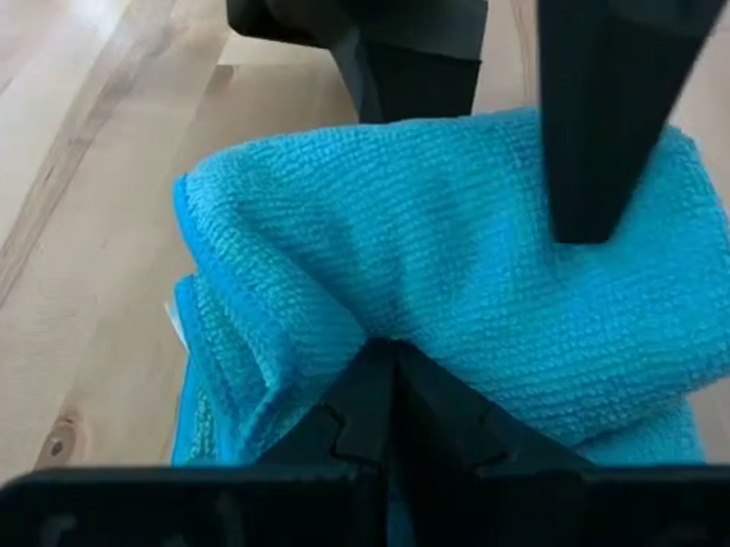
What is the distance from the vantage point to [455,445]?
63 mm

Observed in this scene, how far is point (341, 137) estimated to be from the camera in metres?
0.108

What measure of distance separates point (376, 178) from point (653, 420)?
7.5 cm

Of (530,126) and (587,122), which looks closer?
(587,122)

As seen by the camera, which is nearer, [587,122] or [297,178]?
[587,122]

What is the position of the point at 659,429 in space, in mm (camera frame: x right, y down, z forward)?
(60, 32, 102)

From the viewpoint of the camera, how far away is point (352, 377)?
0.086 m

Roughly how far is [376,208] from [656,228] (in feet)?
0.179

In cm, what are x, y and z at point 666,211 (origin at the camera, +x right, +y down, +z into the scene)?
(5.9, -1.2, 9.8)

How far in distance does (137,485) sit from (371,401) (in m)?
0.046

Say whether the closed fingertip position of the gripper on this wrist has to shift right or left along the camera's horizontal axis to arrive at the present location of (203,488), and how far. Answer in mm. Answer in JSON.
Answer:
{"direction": "left", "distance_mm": 17}

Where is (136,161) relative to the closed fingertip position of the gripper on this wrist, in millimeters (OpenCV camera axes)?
(-106, -69, 102)

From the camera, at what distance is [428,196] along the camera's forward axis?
0.339 feet

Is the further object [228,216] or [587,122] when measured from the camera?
[228,216]

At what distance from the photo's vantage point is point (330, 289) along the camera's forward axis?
0.101m

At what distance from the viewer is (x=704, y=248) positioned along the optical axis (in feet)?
0.310

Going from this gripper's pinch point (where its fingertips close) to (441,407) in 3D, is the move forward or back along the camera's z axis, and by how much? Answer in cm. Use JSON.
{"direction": "back", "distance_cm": 3.6}

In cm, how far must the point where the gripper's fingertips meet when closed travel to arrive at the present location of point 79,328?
12.5

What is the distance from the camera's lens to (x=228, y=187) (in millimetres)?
101

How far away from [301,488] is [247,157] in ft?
0.278

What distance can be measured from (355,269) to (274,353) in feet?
0.079

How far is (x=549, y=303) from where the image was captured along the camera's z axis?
0.097m

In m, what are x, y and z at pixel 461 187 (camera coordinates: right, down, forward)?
(0.020, -0.018, 0.104)

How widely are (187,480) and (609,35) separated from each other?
0.238ft

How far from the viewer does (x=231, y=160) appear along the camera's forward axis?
0.105 m
